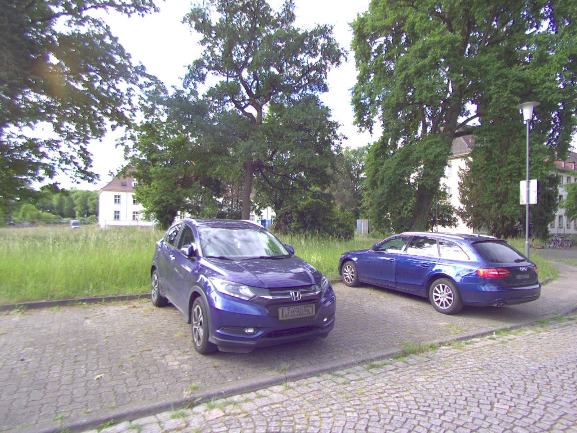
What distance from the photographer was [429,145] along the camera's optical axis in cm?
2104

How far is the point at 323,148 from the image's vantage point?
23.3 m

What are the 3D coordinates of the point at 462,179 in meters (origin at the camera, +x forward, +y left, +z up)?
(42.48, -20.69, 4.22)

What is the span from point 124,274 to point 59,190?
23.9 m

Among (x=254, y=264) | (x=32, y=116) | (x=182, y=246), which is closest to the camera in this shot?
(x=254, y=264)

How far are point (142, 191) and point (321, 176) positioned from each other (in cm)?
2666

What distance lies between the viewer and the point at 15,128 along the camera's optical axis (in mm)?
27619

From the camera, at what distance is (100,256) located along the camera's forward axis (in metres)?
7.82

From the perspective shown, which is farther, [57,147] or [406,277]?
[57,147]

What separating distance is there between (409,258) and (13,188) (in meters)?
25.2

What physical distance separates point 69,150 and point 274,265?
27111 mm

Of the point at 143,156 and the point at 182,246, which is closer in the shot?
the point at 182,246

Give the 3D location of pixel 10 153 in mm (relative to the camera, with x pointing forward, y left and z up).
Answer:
(22250, 17541, 3820)

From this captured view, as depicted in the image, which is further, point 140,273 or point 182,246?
point 140,273

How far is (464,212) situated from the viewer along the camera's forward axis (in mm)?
41954

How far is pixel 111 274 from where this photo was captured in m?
7.47

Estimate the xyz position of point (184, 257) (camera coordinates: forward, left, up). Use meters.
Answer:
(4.85, 1.42, -0.54)

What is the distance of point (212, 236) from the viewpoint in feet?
24.7

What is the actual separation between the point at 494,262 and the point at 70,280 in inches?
312

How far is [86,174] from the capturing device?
90.0 feet

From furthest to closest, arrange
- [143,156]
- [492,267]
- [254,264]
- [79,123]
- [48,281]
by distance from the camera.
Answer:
[143,156] > [79,123] > [48,281] > [492,267] > [254,264]

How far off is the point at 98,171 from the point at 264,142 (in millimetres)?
14405

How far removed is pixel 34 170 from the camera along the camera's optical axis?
22683 millimetres
